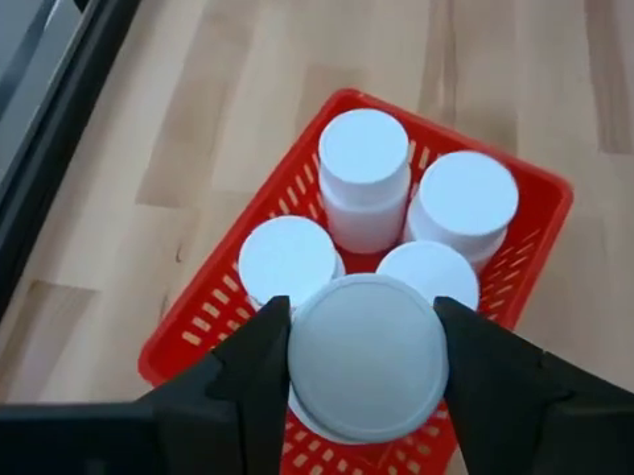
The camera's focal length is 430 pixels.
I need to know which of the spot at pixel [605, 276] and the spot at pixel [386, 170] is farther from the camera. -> the spot at pixel [605, 276]
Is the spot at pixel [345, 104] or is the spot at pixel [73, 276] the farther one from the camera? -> the spot at pixel [73, 276]
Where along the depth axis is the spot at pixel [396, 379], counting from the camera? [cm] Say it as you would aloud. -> nine centimetres
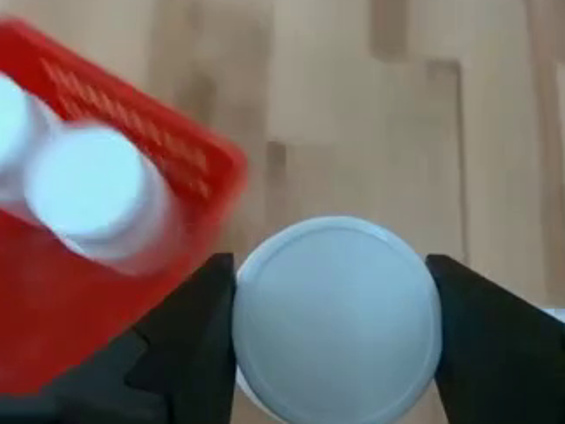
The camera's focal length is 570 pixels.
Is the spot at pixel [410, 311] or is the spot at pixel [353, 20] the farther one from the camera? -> the spot at pixel [353, 20]
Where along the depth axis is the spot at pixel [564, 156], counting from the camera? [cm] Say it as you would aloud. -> twenty-five centimetres
